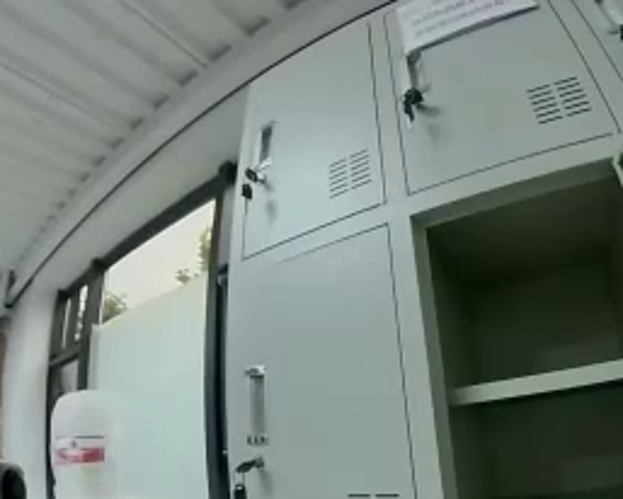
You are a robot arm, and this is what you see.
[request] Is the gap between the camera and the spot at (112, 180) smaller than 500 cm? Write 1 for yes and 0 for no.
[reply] 1
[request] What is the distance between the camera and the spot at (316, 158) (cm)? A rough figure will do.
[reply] I'd say 59 cm.
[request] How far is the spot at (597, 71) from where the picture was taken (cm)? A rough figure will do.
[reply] The camera is 36 cm from the spot at (597, 71).
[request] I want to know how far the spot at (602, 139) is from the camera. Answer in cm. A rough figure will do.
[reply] Depth: 33 cm.
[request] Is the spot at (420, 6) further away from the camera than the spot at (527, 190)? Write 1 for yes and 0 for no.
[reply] 1
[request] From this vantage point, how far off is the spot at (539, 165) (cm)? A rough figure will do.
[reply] 36 cm from the camera.
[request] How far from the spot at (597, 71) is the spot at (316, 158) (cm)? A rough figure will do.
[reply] ~41 cm
